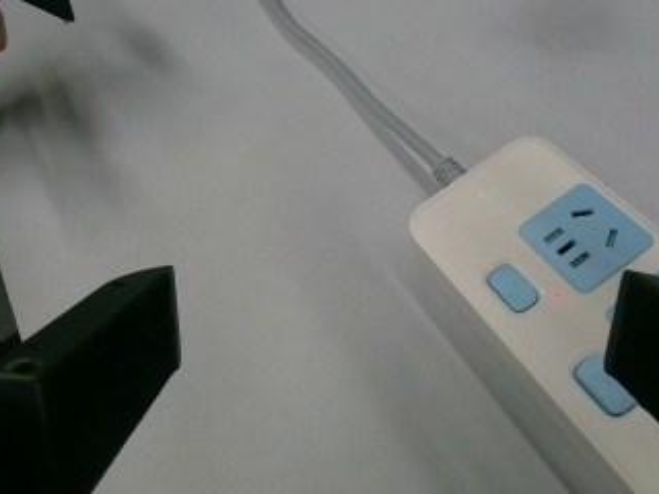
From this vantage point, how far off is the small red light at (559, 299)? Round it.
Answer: 6 inches or so.
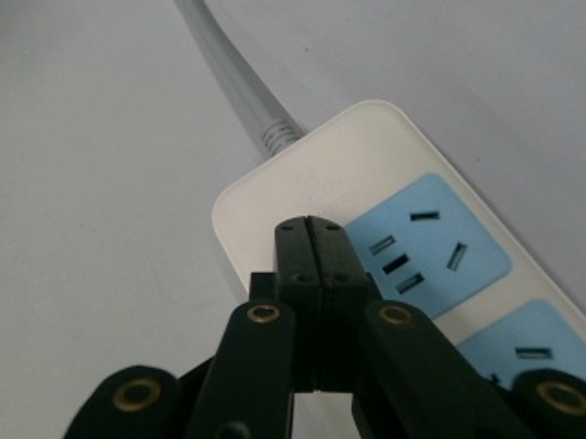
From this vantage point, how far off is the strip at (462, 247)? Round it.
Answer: 4 inches or so.
